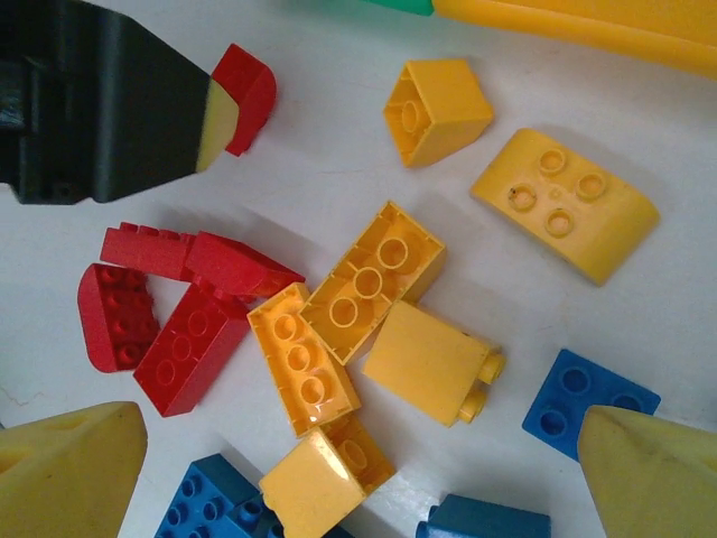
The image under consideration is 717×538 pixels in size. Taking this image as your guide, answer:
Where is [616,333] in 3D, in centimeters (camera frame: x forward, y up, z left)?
(16.0, -2.4, -9.6)

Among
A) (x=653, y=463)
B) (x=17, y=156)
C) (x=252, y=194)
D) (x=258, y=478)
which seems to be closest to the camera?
(x=653, y=463)

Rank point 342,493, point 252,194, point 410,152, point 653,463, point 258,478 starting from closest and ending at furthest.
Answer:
point 653,463, point 342,493, point 410,152, point 258,478, point 252,194

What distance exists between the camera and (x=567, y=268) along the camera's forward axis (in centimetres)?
17.0

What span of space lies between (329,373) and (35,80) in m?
0.149

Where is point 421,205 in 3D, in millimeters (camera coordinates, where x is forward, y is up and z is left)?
(199, 29, -29)

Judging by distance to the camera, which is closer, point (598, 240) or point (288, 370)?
point (598, 240)

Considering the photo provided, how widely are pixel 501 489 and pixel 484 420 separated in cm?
2.6

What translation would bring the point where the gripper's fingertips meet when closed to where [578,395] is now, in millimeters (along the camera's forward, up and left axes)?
(49, -8, -71)

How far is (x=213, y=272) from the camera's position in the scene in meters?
0.205

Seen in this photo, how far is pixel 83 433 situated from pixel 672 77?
0.213m

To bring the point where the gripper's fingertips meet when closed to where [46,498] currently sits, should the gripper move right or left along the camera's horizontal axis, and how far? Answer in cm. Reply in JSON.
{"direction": "left", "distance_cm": 4.9}

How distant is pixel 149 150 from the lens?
0.151 metres

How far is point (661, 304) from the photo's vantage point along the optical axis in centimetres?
15.5

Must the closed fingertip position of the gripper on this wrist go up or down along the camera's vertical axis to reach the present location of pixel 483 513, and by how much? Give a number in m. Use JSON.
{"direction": "down", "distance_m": 0.056}

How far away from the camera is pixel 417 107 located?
180mm

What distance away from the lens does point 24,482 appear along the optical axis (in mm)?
63

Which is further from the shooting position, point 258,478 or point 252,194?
point 252,194

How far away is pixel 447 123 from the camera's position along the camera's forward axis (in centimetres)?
17.2

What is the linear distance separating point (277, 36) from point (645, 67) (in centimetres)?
18.5

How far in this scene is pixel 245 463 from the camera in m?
0.220

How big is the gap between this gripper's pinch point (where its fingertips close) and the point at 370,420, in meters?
0.107

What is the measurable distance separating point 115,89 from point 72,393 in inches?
9.07

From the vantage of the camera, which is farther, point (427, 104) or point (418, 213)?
point (418, 213)

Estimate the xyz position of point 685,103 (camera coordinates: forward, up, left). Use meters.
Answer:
(0.161, 0.061, -0.121)

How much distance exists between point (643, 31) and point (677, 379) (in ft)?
0.379

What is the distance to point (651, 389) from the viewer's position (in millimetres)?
153
